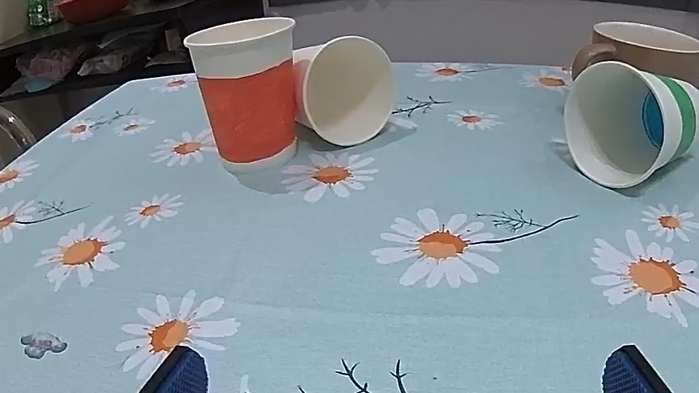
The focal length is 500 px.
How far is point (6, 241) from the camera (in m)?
0.250
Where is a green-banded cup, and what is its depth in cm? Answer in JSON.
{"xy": [631, 123], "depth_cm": 28.8}
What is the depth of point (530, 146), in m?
0.329
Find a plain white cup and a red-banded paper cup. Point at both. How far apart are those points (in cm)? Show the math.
Plain white cup: at (347, 90), depth ~ 32.9 cm
Red-banded paper cup: at (245, 96), depth ~ 27.5 cm
Offset in the image plane ~ 5.7 cm
Depth offset = 32.9 - 27.5 = 5.4 cm
Total distance = sqrt(offset in the image plane**2 + depth offset**2) = sqrt(5.7**2 + 5.4**2) = 7.9 cm
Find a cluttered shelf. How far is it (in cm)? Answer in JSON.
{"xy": [110, 26], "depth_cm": 73.3}
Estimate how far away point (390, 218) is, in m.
0.260
